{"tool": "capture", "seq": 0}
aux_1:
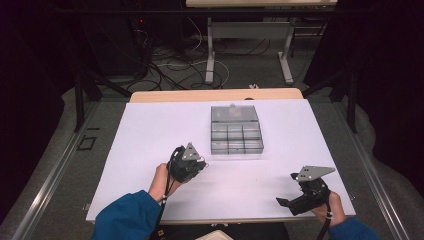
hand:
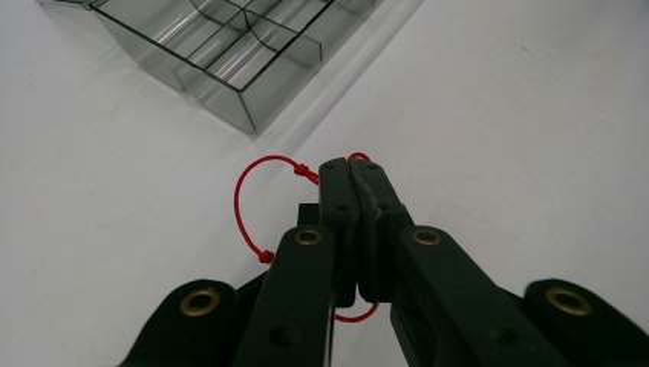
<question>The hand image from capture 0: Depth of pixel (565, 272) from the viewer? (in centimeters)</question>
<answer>15.0</answer>
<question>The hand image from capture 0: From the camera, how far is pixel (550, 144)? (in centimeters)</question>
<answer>17.9</answer>
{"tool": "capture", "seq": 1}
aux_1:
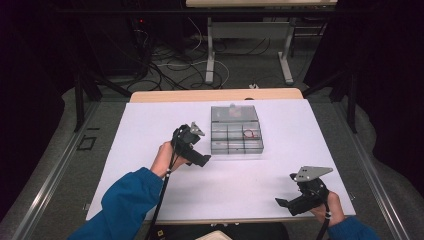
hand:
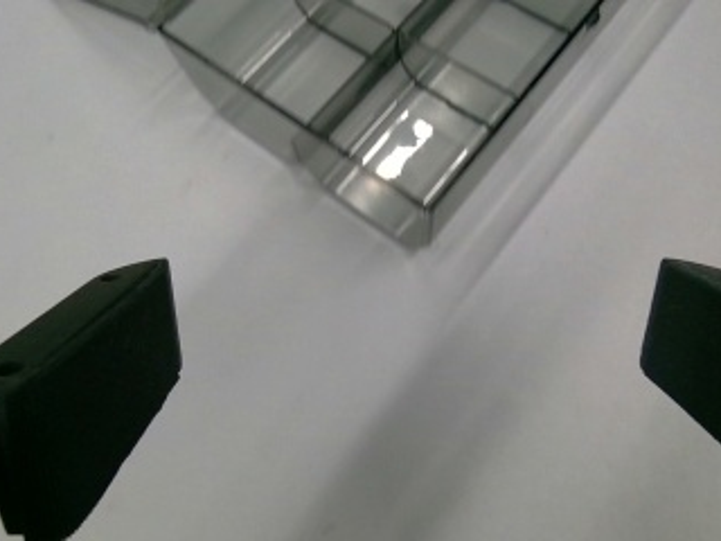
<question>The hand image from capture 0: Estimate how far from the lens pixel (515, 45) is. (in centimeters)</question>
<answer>21.0</answer>
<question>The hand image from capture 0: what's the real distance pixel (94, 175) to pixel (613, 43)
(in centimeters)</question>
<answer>32.7</answer>
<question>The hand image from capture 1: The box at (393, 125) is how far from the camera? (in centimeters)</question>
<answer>20.1</answer>
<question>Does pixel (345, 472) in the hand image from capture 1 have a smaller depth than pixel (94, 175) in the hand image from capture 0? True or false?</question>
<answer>True</answer>
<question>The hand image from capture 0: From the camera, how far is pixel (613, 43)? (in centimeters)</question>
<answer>20.6</answer>
